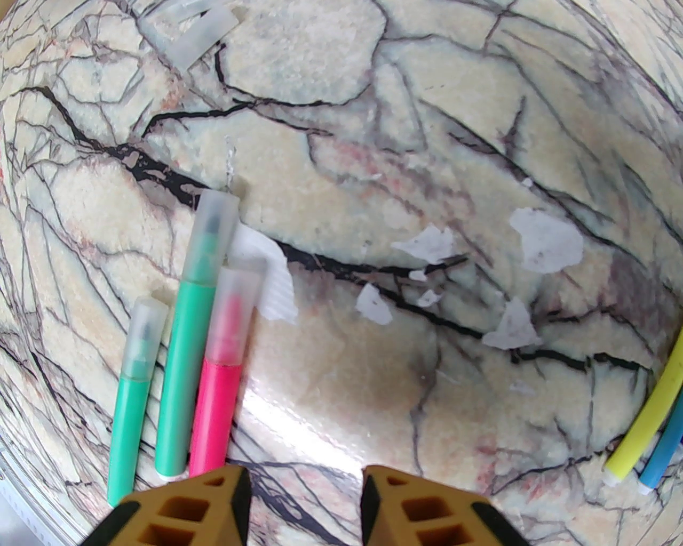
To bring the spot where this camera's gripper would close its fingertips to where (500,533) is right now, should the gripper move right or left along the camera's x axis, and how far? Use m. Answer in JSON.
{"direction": "right", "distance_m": 0.035}

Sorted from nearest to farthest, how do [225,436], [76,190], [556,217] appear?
1. [556,217]
2. [225,436]
3. [76,190]

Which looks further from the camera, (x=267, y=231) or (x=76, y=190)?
(x=76, y=190)

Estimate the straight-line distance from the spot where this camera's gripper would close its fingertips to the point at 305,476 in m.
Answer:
0.059

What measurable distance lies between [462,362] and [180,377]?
4.31 inches

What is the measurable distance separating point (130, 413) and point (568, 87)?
0.249 metres

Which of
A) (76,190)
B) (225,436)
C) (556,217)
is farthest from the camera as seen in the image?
(76,190)

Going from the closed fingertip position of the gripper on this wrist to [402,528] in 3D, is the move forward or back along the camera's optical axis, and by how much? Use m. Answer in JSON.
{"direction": "back", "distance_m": 0.035}

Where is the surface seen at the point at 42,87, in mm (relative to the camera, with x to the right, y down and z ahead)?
(-189, -135, 169)

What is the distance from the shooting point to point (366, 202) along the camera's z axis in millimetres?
128

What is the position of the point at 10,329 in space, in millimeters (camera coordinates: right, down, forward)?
(-206, 37, 178)

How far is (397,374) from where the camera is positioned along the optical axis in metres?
0.127

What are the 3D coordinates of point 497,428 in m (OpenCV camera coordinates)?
(0.077, 0.061, 0.119)

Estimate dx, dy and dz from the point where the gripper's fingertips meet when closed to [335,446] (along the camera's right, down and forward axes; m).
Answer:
(0.009, 0.020, 0.043)

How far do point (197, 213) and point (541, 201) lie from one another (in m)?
0.134

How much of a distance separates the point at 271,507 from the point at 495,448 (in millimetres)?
103

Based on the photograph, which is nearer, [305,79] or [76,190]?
[305,79]

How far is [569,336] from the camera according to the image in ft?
0.366

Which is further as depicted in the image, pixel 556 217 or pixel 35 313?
pixel 35 313

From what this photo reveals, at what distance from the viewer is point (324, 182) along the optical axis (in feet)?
0.430

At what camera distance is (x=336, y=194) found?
130 millimetres

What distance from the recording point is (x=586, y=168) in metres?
0.107

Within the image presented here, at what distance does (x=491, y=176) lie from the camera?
0.117 meters

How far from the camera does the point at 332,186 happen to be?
130mm

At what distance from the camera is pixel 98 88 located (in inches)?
6.13

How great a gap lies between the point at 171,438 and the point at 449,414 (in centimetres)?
11.5

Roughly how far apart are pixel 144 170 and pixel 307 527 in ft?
0.602
